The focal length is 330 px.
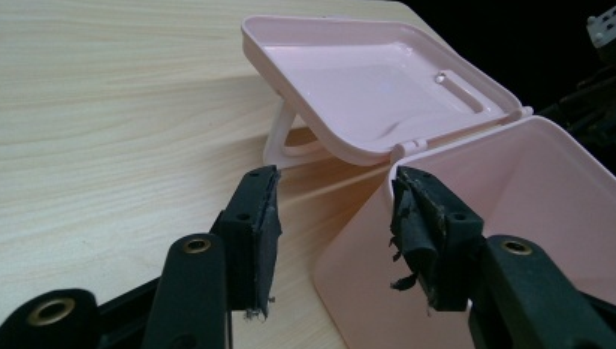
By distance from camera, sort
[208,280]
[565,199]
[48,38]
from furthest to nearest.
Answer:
[48,38] > [565,199] > [208,280]

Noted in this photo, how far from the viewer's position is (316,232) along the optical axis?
28.0 cm

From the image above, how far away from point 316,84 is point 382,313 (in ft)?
0.569

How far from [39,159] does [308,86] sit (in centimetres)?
20.6

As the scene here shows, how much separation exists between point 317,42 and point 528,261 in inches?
10.86

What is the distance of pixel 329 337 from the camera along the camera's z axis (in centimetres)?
23.2

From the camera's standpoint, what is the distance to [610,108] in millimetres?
281

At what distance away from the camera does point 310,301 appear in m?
0.243

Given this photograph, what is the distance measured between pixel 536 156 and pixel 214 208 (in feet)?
0.925

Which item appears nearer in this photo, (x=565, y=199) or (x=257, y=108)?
(x=565, y=199)

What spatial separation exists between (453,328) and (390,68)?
255 mm

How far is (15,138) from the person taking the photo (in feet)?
0.783

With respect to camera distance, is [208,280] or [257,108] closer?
[208,280]

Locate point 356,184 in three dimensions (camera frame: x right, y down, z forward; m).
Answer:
(0.050, 0.011, 0.330)

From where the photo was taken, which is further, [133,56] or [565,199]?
[133,56]

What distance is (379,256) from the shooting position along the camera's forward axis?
7.19 inches

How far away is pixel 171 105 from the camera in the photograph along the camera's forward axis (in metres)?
0.306

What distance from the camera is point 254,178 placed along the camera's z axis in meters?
0.096

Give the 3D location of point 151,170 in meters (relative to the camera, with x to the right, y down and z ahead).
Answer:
(-0.126, -0.004, 0.261)

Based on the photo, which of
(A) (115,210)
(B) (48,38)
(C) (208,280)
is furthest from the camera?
(B) (48,38)

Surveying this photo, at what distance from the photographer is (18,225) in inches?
8.14

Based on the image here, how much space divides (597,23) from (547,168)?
0.129 m

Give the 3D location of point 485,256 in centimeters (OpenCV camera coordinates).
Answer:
(3.8, 1.8, 6.9)
